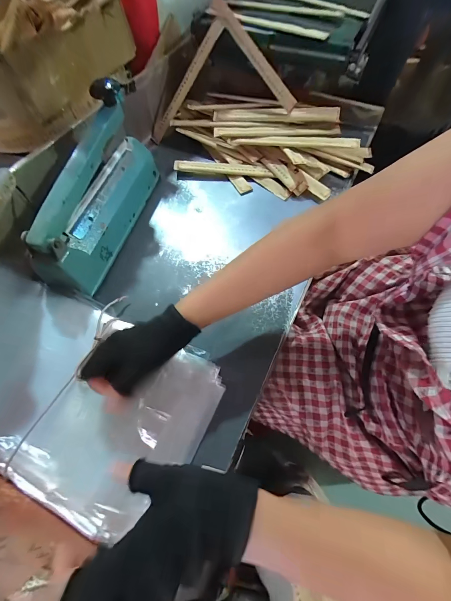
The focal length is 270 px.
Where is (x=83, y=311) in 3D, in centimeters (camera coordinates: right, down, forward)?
(-21.6, 1.7, 40.3)

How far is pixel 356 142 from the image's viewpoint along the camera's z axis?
520 millimetres

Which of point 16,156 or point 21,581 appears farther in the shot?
point 16,156

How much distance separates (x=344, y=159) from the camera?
1.829 feet

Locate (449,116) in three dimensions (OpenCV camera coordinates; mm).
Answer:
(636, -521, 750)

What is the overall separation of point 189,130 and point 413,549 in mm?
729

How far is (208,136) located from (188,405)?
0.550m

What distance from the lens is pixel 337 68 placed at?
0.542 metres

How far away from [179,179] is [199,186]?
0.153 feet

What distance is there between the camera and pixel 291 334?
1.475 ft

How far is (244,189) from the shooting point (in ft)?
1.798

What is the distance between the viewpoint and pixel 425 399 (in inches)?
8.86

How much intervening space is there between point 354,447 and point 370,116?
0.690 metres

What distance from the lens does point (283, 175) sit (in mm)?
548

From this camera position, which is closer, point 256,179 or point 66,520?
point 66,520

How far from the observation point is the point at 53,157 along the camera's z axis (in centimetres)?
44.1

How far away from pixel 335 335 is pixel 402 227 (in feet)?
0.715

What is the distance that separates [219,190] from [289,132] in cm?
18.8

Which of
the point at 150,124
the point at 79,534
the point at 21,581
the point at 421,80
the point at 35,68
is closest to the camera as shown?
the point at 21,581

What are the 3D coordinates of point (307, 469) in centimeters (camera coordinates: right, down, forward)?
(23.1, 48.0, 75.1)

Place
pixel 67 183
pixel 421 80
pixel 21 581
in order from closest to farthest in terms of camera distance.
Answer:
pixel 21 581 < pixel 67 183 < pixel 421 80

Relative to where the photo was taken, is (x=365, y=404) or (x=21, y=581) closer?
(x=21, y=581)

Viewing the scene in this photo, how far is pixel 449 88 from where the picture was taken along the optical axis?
0.695 m
